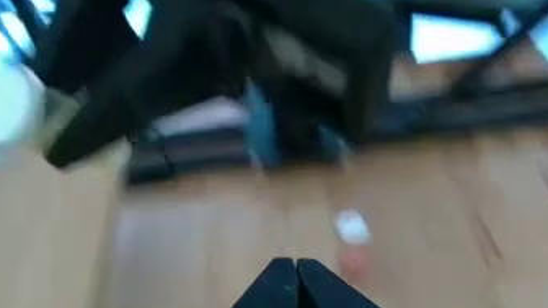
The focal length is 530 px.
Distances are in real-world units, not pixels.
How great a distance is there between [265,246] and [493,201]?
0.819ft

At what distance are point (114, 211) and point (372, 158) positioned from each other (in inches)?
13.11

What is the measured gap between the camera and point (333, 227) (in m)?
0.577

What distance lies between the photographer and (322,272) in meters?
0.095

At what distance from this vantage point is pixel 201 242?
585mm

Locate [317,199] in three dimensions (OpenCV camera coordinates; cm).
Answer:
(4.9, 5.3, 61.2)

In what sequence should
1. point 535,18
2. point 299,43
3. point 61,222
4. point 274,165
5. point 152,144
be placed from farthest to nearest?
point 152,144
point 274,165
point 535,18
point 61,222
point 299,43

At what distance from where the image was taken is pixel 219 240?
0.584m

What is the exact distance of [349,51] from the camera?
0.574 ft

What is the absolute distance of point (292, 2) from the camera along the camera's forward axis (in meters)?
0.181

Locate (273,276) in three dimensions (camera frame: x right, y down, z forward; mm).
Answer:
(0, 22, 93)

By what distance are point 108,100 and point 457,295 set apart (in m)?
0.411

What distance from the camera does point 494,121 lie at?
2.157 ft

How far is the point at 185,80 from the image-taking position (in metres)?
0.204

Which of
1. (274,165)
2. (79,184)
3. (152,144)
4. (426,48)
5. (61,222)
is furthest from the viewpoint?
(426,48)

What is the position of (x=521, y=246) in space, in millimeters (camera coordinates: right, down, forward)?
(242, 92, 525)

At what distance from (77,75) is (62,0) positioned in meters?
0.029

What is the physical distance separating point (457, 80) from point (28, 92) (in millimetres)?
529

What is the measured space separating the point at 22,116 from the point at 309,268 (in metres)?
0.130

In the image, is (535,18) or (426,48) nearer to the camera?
(535,18)

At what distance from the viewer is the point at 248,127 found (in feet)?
2.271

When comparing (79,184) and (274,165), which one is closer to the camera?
(79,184)

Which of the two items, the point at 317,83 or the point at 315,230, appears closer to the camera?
the point at 317,83
